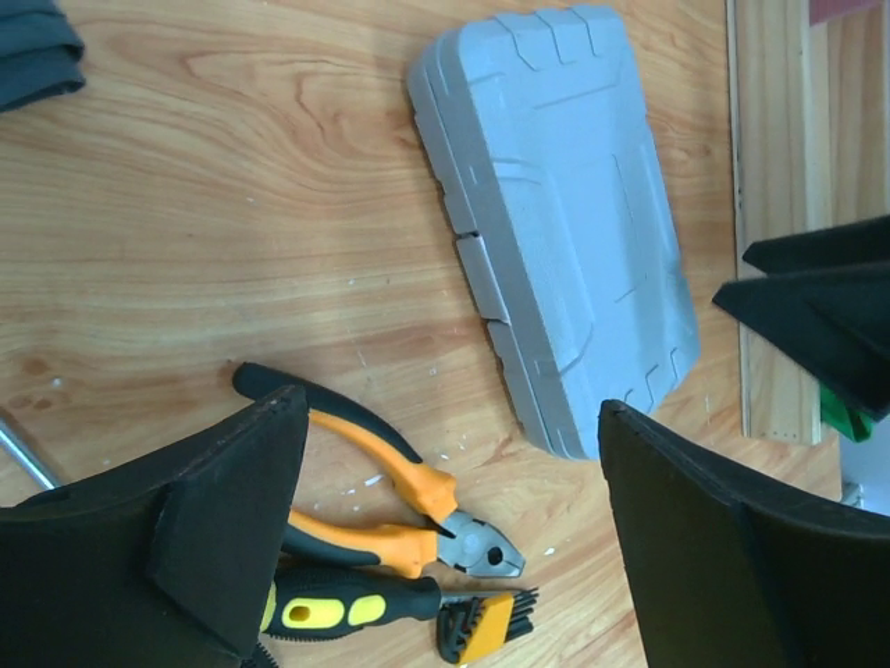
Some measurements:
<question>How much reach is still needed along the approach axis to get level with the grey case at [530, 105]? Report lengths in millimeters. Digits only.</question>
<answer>132</answer>
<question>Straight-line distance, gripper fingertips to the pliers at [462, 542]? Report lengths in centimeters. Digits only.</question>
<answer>11.2</answer>
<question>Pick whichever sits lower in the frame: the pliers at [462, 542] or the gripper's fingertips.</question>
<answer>the pliers at [462, 542]</answer>
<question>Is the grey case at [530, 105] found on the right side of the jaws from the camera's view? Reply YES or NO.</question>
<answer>YES</answer>
